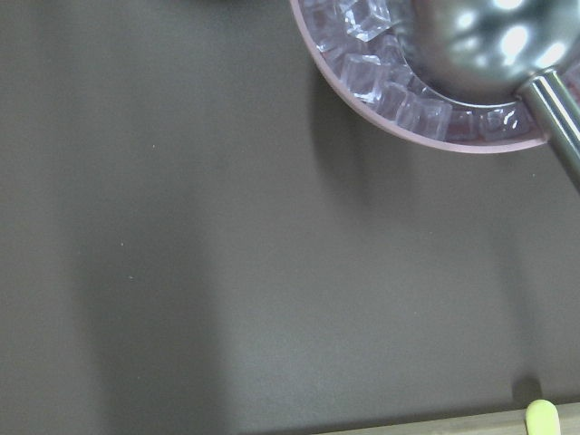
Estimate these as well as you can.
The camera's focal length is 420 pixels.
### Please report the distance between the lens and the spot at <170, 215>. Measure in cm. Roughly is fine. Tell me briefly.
Roughly 31 centimetres from the viewpoint.

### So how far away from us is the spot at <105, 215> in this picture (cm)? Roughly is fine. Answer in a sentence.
The spot at <105, 215> sits about 31 centimetres away.

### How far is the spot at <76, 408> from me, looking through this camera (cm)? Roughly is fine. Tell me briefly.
31 centimetres from the camera.

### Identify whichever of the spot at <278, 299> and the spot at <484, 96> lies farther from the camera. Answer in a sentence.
The spot at <278, 299> lies farther out.

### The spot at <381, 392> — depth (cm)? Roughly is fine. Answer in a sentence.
It's 31 centimetres away.

